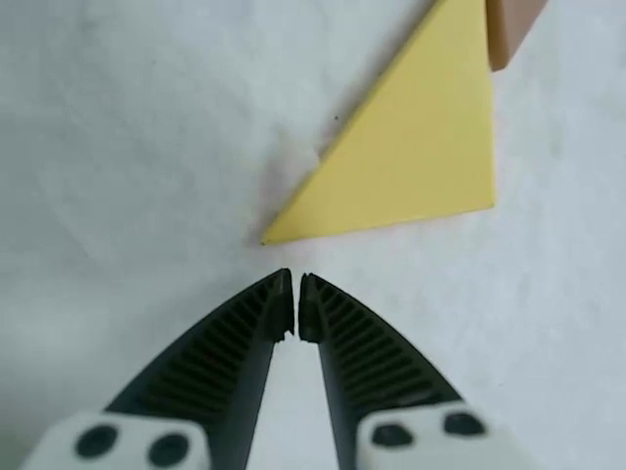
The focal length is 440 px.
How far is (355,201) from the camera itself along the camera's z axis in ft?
0.46

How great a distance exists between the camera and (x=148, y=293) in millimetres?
141

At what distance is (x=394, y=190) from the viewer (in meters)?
0.14

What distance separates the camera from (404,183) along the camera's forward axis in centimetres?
14.1

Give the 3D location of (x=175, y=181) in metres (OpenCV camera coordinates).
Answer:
(-0.041, -0.014, 0.138)

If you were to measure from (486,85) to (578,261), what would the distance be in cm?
7.2

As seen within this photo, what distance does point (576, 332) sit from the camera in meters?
0.16

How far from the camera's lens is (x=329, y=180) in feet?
0.46

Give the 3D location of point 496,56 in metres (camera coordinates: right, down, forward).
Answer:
(0.058, -0.053, 0.138)

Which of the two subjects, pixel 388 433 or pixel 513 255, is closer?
pixel 388 433

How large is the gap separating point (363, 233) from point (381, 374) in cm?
6.3

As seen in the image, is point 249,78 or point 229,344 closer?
point 229,344

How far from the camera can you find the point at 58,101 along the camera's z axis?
131 millimetres

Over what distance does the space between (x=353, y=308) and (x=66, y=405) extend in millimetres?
101

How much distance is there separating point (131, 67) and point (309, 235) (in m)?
0.07

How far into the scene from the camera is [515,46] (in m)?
0.14

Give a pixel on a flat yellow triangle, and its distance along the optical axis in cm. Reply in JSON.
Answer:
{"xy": [411, 162], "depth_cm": 14.0}

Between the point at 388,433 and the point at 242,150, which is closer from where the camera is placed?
the point at 388,433
